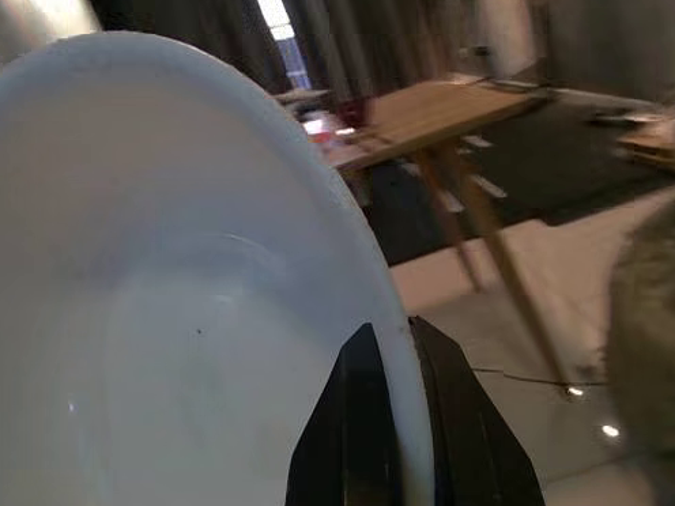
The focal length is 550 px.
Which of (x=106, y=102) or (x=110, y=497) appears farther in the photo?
(x=110, y=497)

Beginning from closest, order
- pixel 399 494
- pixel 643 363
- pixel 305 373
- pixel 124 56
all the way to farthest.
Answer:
pixel 399 494
pixel 124 56
pixel 305 373
pixel 643 363

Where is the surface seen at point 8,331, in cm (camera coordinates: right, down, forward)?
(-8.4, 2.0, 14.1)

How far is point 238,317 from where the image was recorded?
129 mm

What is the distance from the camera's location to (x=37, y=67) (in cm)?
9.9

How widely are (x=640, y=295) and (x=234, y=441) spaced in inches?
35.73

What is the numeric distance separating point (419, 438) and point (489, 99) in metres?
1.072

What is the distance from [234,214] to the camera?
0.120 metres

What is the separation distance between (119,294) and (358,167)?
33.81 inches

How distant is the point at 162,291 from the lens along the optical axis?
0.452ft

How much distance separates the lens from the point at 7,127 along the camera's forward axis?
0.363ft

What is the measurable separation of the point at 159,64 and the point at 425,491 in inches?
2.94

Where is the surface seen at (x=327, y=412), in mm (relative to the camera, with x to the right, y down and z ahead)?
(-1, 21, 74)

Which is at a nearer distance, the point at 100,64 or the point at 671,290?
the point at 100,64

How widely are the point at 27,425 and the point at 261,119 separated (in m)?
0.111

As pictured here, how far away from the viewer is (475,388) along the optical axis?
0.262 feet

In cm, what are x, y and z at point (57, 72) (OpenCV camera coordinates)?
(-5.0, -3.2, 9.9)

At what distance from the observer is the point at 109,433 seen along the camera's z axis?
0.142 metres

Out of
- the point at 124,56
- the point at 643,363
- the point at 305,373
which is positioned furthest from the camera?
the point at 643,363

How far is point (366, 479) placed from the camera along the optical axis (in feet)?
0.214

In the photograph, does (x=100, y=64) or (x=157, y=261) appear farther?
(x=157, y=261)

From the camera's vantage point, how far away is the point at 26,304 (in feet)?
0.462

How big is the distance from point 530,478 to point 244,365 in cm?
7.4
